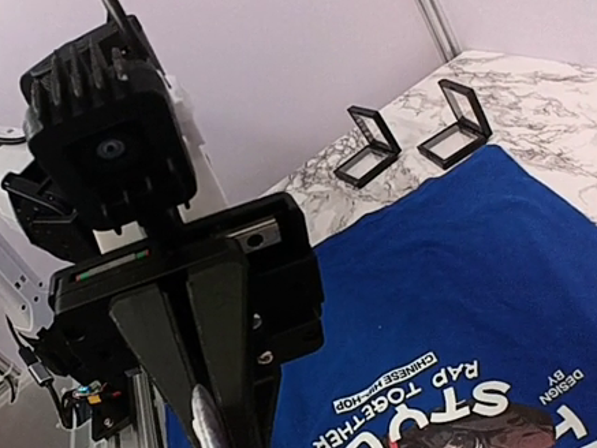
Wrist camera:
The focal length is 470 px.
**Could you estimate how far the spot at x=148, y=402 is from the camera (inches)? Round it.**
20in

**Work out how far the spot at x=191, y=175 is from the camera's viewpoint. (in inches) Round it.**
5in

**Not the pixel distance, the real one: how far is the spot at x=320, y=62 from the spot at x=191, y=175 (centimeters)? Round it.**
68cm

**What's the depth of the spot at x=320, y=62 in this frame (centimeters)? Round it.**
75cm

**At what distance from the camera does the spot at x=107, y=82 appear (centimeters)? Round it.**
9cm

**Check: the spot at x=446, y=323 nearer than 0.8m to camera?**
yes

